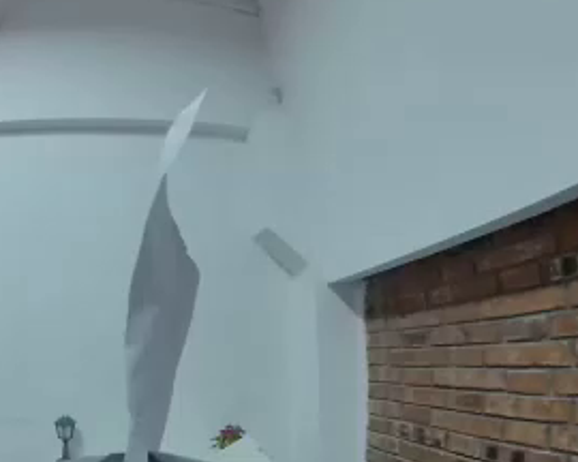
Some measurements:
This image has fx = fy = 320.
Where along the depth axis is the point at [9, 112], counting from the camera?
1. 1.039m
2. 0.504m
1.
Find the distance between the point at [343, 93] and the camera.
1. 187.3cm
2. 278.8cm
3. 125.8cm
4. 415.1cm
3.
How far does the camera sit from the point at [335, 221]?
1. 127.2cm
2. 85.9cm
1.
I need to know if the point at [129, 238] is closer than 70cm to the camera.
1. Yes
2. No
2.
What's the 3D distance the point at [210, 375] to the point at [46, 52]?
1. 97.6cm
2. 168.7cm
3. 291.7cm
2.
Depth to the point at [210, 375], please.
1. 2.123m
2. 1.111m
2.
